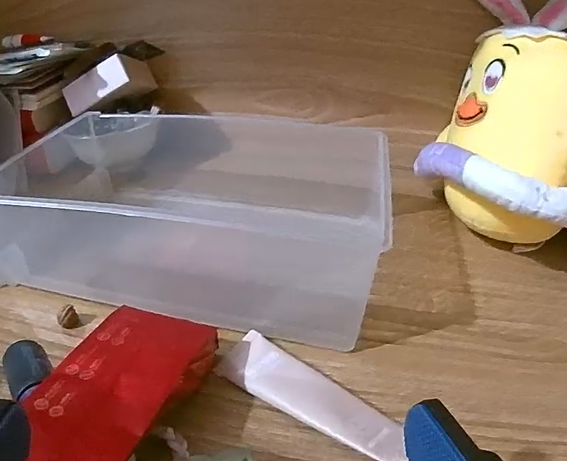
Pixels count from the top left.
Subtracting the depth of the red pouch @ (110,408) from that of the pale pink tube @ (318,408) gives 3.6 centimeters.
